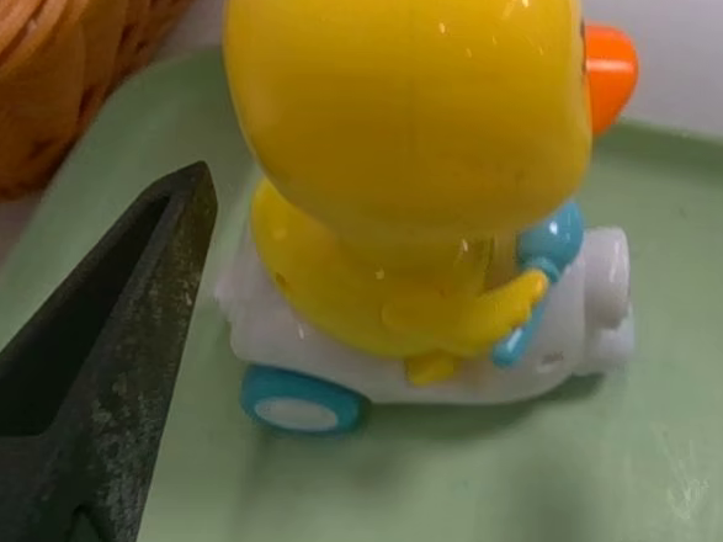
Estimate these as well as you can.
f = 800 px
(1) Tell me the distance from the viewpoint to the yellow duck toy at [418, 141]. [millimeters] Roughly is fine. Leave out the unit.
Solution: 96
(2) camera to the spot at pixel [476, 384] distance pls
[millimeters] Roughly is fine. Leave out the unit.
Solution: 165
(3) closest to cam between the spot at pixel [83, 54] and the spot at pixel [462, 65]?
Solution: spot at pixel [462, 65]
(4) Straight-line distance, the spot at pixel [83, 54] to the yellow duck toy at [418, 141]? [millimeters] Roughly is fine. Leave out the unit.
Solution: 121
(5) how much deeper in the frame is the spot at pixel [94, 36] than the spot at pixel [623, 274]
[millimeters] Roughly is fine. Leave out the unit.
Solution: 38
